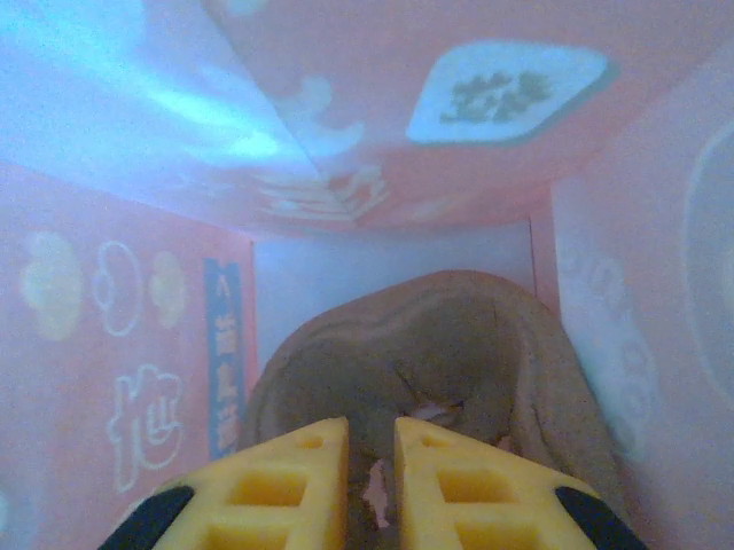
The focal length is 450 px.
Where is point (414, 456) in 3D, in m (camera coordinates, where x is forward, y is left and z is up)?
(0.073, -0.007, -0.030)

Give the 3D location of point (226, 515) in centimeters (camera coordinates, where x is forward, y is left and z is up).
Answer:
(5.9, 1.9, -3.2)

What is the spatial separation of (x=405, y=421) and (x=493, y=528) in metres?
0.03

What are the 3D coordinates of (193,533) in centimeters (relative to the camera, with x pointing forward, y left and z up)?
(5.5, 2.2, -3.3)

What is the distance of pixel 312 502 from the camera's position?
61 millimetres

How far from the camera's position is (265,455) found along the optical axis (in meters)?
0.07

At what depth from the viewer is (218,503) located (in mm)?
61

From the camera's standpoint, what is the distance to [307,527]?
56 millimetres

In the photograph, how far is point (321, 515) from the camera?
59 mm

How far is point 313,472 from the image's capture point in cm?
6.9

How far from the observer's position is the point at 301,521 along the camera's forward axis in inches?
2.24

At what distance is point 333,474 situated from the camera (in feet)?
0.23

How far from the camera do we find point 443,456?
73mm
